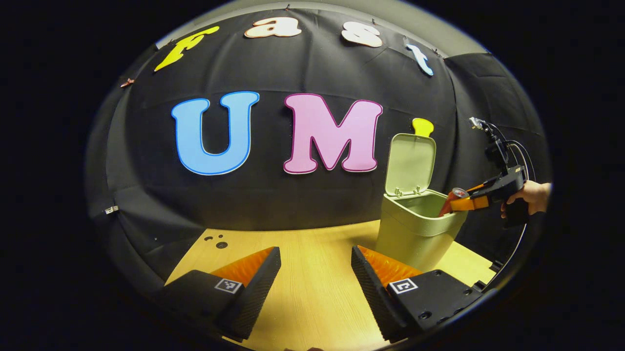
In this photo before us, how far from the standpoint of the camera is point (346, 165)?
0.554 m

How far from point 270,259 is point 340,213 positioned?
0.569 m

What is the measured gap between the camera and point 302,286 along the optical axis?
357mm

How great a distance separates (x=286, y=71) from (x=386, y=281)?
591mm

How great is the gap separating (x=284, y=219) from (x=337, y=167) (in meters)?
0.323

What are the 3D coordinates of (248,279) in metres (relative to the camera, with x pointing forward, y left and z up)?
(0.079, 0.044, -0.076)

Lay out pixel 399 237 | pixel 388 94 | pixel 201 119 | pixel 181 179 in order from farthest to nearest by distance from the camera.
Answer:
pixel 388 94, pixel 181 179, pixel 201 119, pixel 399 237

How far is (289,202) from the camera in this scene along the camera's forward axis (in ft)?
1.923

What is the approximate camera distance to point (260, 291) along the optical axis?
78 millimetres

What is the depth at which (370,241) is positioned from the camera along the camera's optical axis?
0.579 meters

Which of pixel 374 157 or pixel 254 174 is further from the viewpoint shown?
pixel 374 157

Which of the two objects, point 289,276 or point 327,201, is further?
point 327,201

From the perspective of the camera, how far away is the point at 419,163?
1.309ft

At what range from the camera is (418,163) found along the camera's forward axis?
1.309ft

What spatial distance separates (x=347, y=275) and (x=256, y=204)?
0.433 meters

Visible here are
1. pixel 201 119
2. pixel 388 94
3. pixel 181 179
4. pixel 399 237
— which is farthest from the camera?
pixel 388 94

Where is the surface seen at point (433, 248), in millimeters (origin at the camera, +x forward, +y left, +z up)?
(247, -276, -179)

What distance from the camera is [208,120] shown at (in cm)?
38.3

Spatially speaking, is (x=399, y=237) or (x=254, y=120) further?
(x=254, y=120)

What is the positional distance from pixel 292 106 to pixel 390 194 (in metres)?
0.428

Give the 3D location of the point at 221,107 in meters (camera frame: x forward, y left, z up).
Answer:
(0.381, 0.291, 0.263)

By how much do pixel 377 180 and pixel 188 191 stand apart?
764mm

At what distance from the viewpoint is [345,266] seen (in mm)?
444
